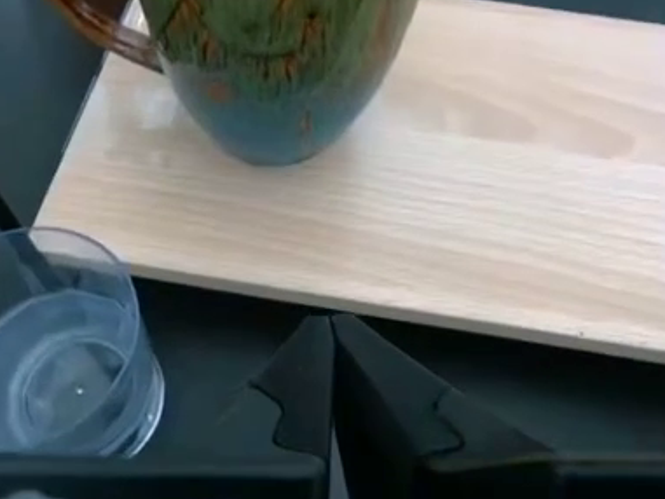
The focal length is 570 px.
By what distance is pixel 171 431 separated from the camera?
0.759 ft

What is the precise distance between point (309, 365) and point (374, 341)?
1.6 centimetres

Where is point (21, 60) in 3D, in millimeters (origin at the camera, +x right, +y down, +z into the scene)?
(-188, -115, 320)

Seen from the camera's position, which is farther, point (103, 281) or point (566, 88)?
point (566, 88)

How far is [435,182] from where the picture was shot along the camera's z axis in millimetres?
261

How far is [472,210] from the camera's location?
0.840 ft

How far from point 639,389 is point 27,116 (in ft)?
1.12

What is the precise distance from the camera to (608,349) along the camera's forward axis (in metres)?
0.24

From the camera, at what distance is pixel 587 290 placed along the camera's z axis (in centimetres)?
24.3

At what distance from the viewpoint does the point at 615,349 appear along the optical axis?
23.7cm

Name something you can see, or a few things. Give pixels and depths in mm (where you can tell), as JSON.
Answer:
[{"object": "board", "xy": [496, 187], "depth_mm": 264}, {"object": "mug", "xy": [271, 32], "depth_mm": 167}, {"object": "glass cup", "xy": [70, 370]}]

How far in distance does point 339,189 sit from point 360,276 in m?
0.04

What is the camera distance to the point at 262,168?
0.826 feet

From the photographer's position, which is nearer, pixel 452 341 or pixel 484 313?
pixel 484 313

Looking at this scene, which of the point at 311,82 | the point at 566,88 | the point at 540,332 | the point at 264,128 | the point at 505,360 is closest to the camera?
the point at 311,82

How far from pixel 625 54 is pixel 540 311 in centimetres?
17.3

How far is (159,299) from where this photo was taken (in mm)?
259

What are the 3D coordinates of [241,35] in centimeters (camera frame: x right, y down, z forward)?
(-2.8, -6.5, 16.8)
